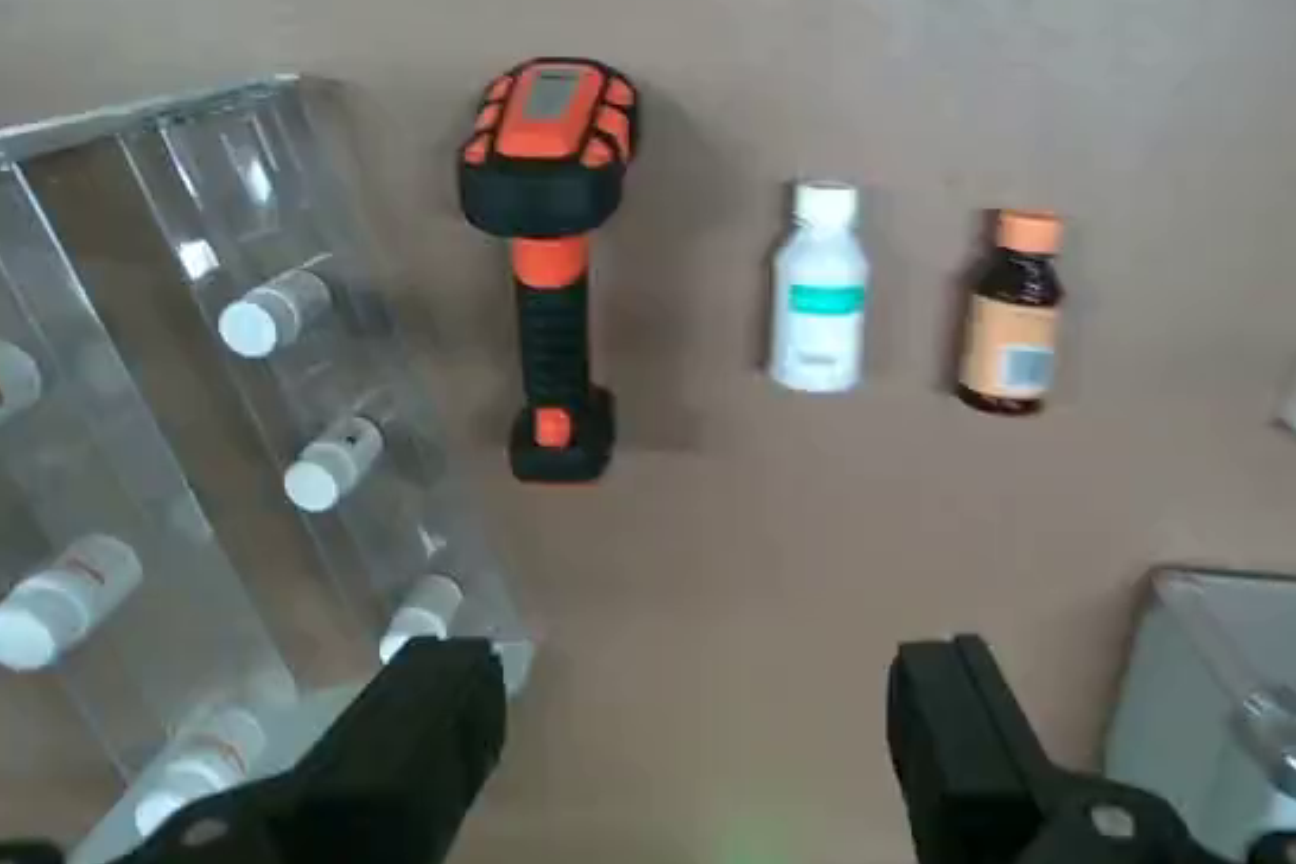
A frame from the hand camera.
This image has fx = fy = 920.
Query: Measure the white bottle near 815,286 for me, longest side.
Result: 0.101 m
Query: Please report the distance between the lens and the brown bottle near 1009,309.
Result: 0.448 m
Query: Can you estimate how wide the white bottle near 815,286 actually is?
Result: 0.047 m
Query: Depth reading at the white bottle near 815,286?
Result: 0.441 m
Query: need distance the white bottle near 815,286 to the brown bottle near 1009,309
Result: 0.096 m
